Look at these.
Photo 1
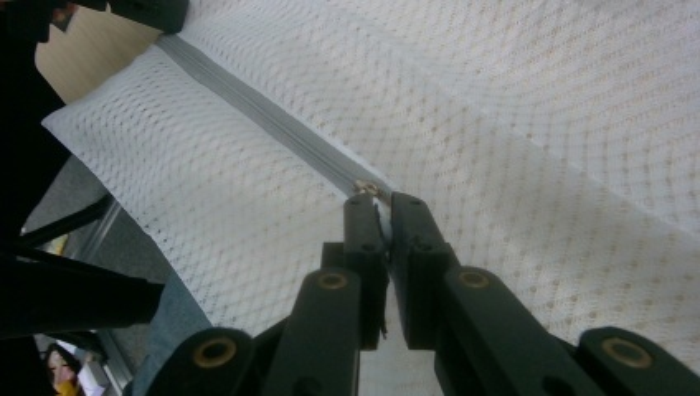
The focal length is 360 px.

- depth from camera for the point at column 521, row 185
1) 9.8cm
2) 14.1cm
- 2
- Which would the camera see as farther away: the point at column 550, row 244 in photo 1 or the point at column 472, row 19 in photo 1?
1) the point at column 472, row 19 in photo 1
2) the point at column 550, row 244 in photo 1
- 1
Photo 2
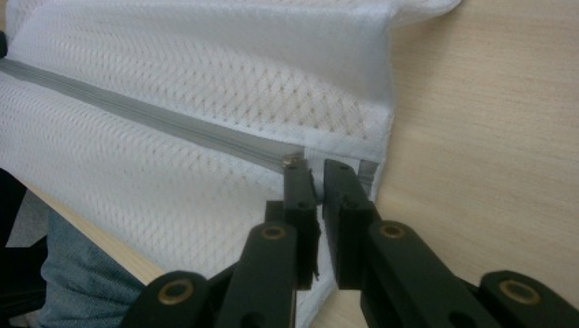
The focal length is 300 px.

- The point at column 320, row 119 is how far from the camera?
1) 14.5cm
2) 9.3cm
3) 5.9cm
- 1
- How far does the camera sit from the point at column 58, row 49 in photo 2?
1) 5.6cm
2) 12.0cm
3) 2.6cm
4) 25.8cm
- 4
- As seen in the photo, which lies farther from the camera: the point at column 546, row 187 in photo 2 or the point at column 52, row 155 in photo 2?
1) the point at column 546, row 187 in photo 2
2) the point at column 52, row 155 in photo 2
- 2
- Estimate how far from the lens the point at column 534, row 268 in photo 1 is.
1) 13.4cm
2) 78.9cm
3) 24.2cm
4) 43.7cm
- 1
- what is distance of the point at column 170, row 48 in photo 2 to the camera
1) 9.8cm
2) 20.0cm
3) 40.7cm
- 2
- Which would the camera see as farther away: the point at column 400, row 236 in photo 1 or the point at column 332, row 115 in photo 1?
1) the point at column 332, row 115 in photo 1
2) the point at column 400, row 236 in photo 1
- 1
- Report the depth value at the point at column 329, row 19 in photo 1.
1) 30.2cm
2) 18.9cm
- 2
